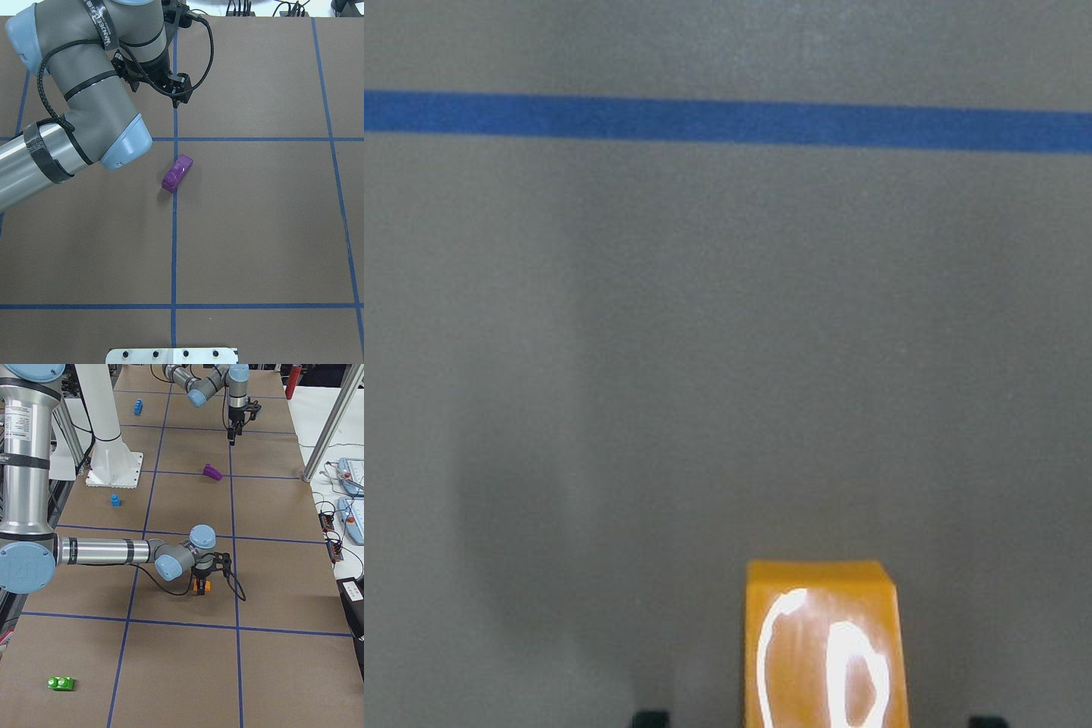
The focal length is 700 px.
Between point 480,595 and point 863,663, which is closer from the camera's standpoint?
point 863,663

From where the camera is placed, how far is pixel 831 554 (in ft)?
0.533

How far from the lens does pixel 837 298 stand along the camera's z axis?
0.537 ft

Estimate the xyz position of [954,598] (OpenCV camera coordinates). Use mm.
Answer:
(53, 55, 161)

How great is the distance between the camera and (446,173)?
0.551 ft

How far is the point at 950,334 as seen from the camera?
0.162 m

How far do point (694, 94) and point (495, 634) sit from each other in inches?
5.30

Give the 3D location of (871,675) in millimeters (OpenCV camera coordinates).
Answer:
(28, 60, 134)

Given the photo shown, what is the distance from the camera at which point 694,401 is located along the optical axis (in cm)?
16.5

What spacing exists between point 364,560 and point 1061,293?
17.4cm

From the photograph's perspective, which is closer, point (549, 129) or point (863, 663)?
point (863, 663)

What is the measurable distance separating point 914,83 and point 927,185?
0.024 m

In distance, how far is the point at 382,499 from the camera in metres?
0.167

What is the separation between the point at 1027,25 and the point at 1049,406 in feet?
0.298

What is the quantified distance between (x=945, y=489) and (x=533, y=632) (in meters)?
0.101

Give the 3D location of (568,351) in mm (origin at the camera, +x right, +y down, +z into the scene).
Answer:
(-37, -3, 166)

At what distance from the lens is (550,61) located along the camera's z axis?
168 millimetres

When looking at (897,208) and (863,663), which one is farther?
(897,208)

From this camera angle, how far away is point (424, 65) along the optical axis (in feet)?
0.554

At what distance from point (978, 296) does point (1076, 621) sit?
7.9 centimetres

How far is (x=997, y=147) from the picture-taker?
0.163 metres
